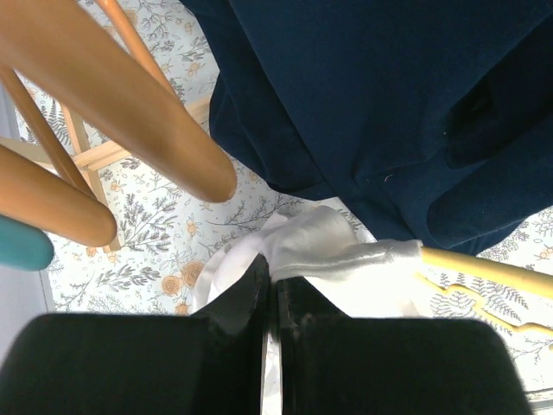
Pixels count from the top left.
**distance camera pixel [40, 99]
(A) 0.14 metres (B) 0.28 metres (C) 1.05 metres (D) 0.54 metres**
(D)

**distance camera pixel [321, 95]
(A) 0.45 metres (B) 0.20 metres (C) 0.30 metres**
(C)

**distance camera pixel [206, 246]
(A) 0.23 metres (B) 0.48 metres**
(B)

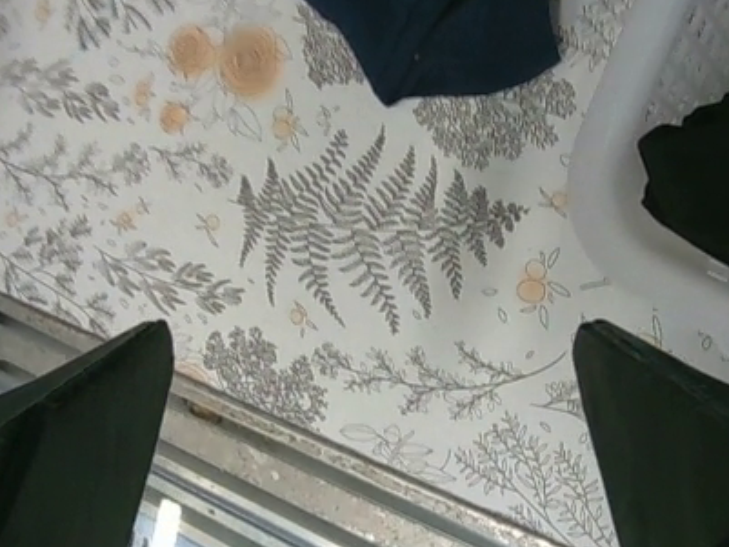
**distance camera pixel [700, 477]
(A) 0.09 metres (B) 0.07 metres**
(A)

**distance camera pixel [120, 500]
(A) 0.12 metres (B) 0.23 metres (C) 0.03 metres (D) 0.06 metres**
(A)

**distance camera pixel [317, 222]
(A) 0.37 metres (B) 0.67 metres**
(A)

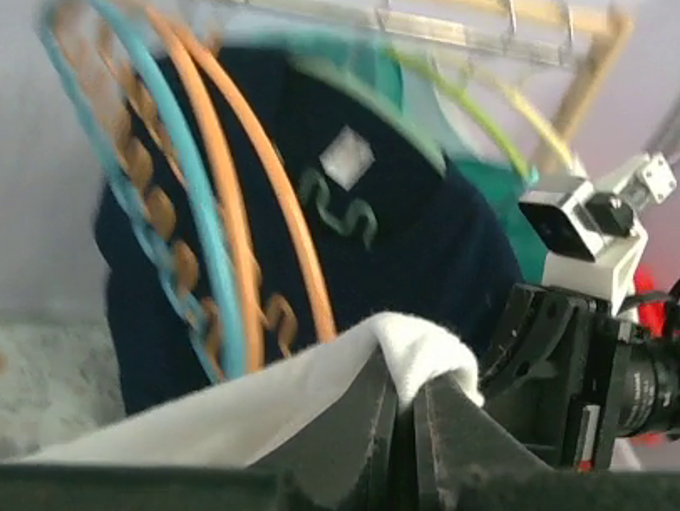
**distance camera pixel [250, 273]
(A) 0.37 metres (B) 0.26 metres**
(A)

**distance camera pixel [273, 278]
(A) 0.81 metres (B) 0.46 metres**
(B)

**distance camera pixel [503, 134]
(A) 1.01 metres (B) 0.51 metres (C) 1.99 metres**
(B)

